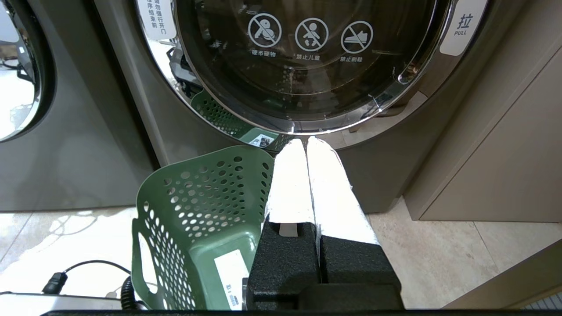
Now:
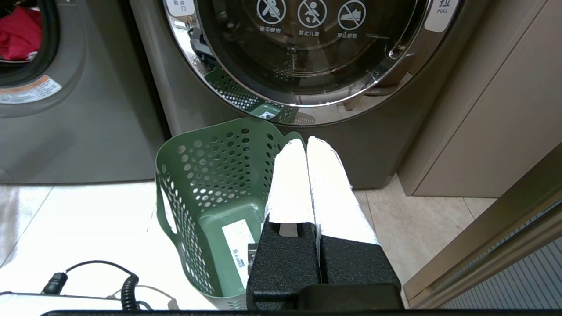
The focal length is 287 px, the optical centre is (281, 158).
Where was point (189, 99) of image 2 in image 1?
[174, 126]
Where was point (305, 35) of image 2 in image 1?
[303, 59]
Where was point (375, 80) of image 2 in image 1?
[380, 106]
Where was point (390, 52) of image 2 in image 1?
[399, 76]
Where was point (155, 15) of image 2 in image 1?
[132, 38]
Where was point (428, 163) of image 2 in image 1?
[438, 188]
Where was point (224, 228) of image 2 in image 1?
[216, 260]
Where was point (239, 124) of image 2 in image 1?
[230, 152]
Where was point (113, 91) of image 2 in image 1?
[90, 117]
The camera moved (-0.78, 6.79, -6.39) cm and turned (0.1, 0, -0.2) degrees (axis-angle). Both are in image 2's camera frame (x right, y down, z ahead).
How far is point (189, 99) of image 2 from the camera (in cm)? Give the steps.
Same point in image 1: (174, 126)
Lens distortion: small
Corrected for the turn = (174, 126) rotated by (-0.1, 0, 0.2) degrees = (174, 126)
Disparity in y = 126 - 99 = 27 px
Pixels from centre = 126 - 158 = -32 px
Depth = (focal length * move down - pixels from centre * move ahead) / disparity = (287 * 6.79 - (-32) * (-6.39)) / 27 = (1948.73 - 204.48) / 27 = 1744.25 / 27 = 64.6 cm
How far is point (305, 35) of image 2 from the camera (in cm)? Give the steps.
Same point in image 1: (303, 59)
Lens distortion: small
Corrected for the turn = (303, 59) rotated by (-0.1, 0, 0.2) degrees = (303, 60)
Disparity in y = 60 - 35 = 25 px
Pixels from centre = 60 - 158 = -98 px
Depth = (focal length * move down - pixels from centre * move ahead) / disparity = (287 * 6.79 - (-98) * (-6.39)) / 25 = (1948.73 - 626.22) / 25 = 1322.51 / 25 = 52.9 cm
